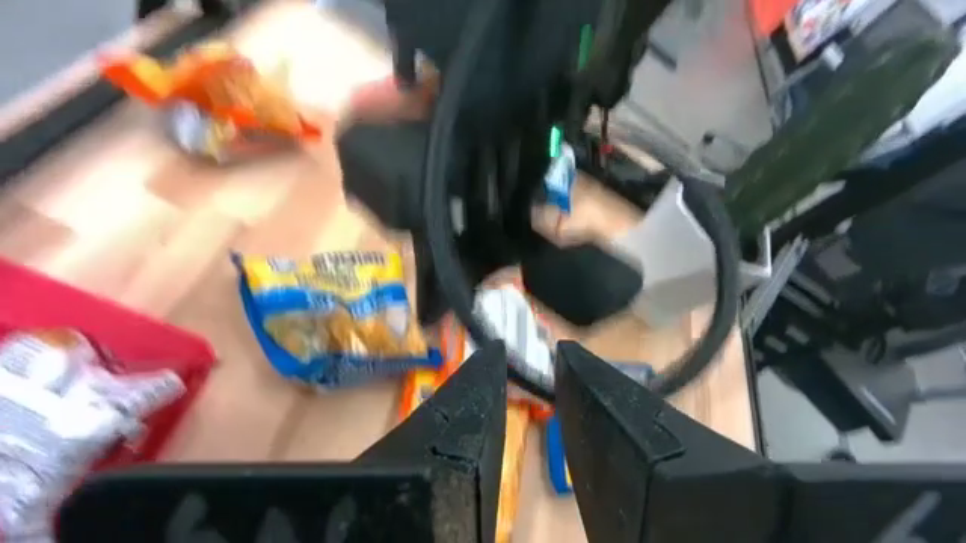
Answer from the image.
Question: Which side of the yellow-and-blue noodle packet seen at column 334, row 323 would you tap to send it toward the middle of the picture, right or left?
Answer: left

Question: Should I advise someone starting from the yellow-and-blue noodle packet seen at column 334, row 323 to search to the left in the image for the green plant seen at column 812, row 148?
Answer: no

Question: Is it true that the green plant seen at column 812, row 148 is anywhere but the right half of the image?
Answer: no

